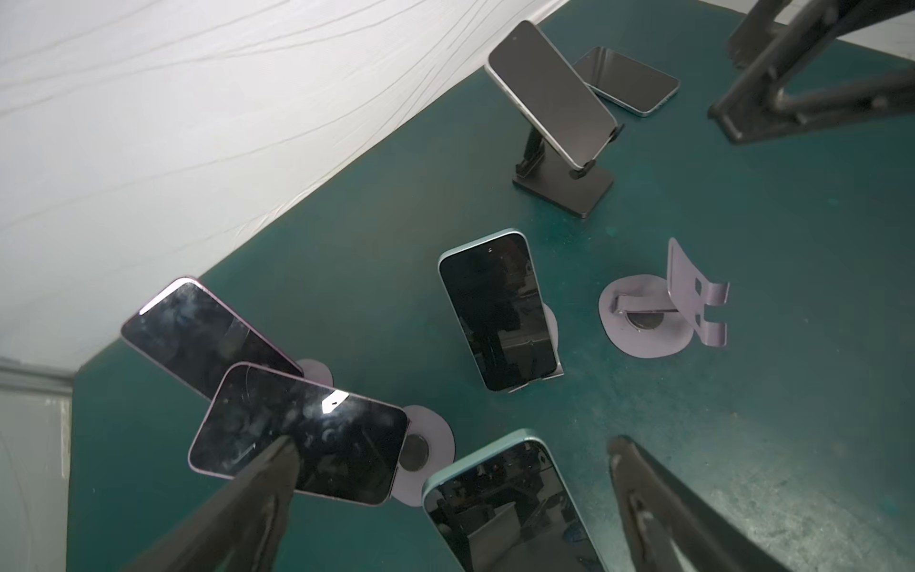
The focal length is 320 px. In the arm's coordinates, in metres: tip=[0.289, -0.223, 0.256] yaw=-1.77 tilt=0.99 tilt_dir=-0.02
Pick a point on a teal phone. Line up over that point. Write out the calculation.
Teal phone: pixel (499, 510)
Where the gripper would land: (490, 460)
Gap right in the picture ≈ 0.000 m
Gap up in the picture ≈ -0.021 m
Picture right, in the arm's axes = (cos(yaw), sin(yaw)) = (cos(-1.77), sin(-1.77)) = (-0.198, -0.980)
Picture up, in the arm's axes = (-sin(yaw), cos(yaw)) = (0.980, -0.198)
Move = gap right × picture right + gap up × picture up = 0.000 × (-0.198, -0.980) + (-0.021) × (0.980, -0.198) = (-0.021, 0.004) m
Goal = tip + move = (0.289, -0.223) + (-0.021, 0.004) = (0.268, -0.219) m
Distance to move = √((-0.021)² + 0.004²) = 0.021 m
Lined up before moving (within 0.02 m)? 0.021 ≥ 0.02, so no
